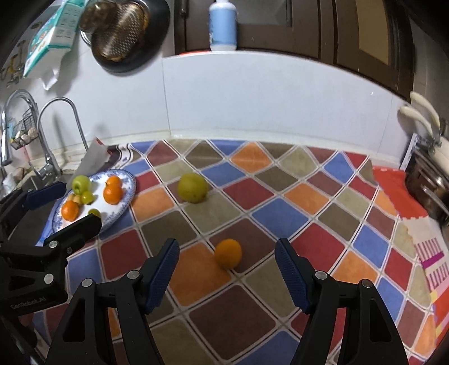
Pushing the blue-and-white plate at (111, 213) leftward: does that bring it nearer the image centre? no
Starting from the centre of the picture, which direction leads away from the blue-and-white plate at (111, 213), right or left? right
